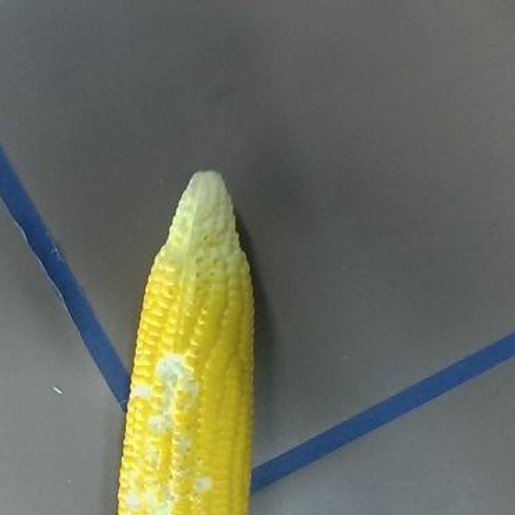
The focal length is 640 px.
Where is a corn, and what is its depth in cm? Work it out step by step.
Location: (183, 496)
Endpoints: (128, 403), (253, 412)
Size in the image = sqrt((253 - 128)^2 + (412 - 403)^2) = 125 px
Physical size: about 4.6 cm
Distance from the camera = focal length * physical size / size in the image = 640 * 4.6 / 125 = 23.6 cm
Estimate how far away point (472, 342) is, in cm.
27.6
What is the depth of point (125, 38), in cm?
25.1
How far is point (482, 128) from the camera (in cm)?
26.1
